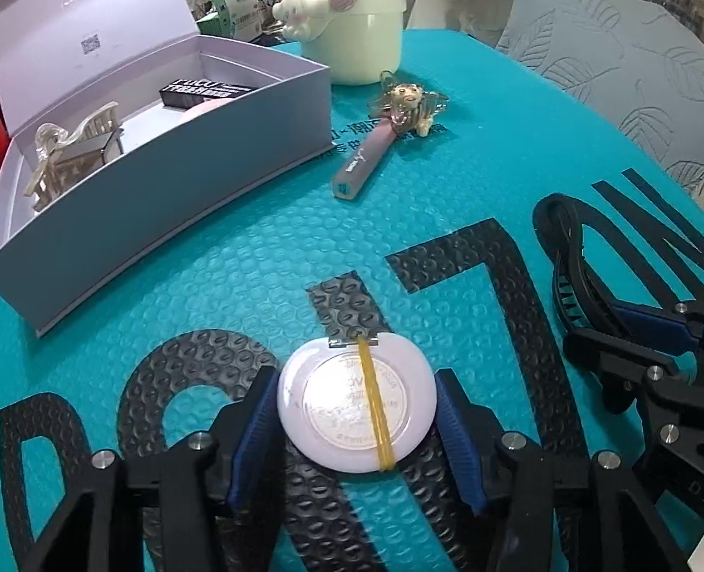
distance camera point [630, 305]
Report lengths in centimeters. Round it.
12
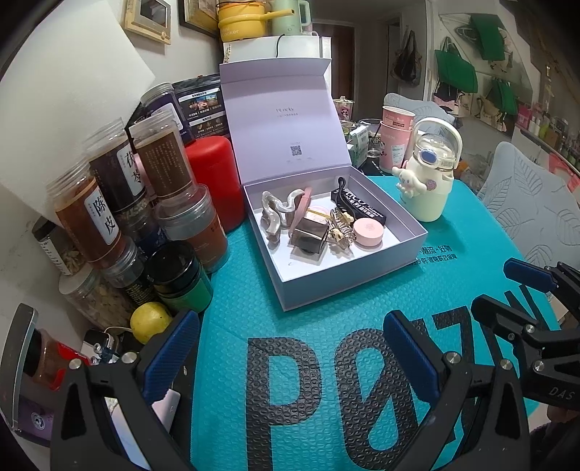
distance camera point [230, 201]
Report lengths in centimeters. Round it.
34
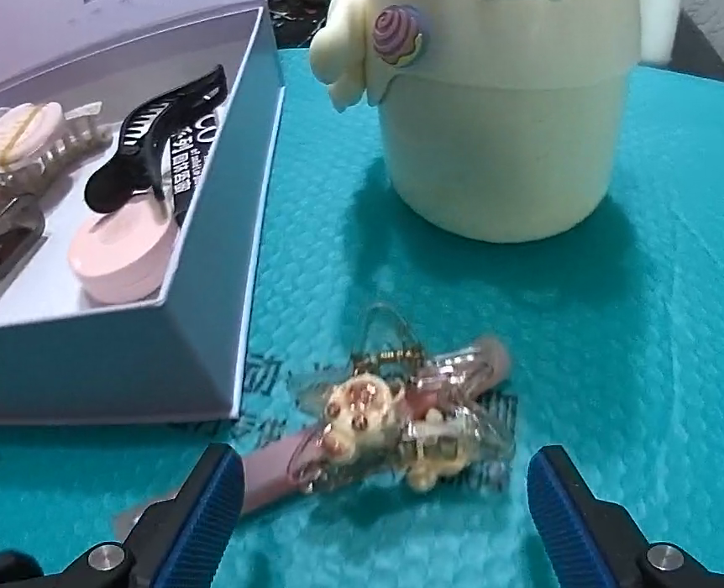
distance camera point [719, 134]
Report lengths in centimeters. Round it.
23
